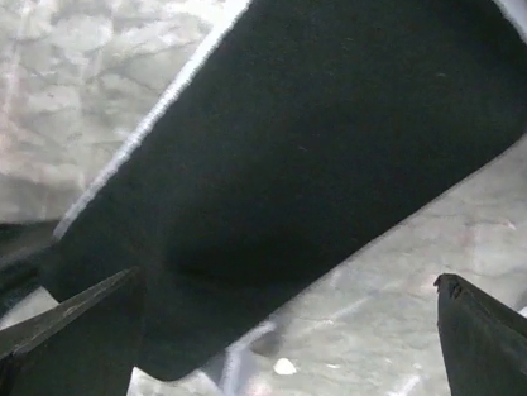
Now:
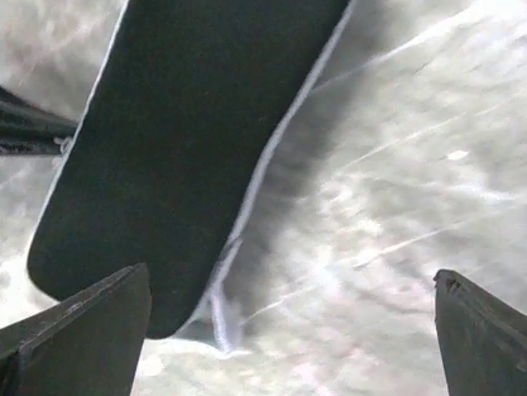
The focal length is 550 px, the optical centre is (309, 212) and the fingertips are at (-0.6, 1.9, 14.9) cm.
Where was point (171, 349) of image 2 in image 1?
[285, 340]
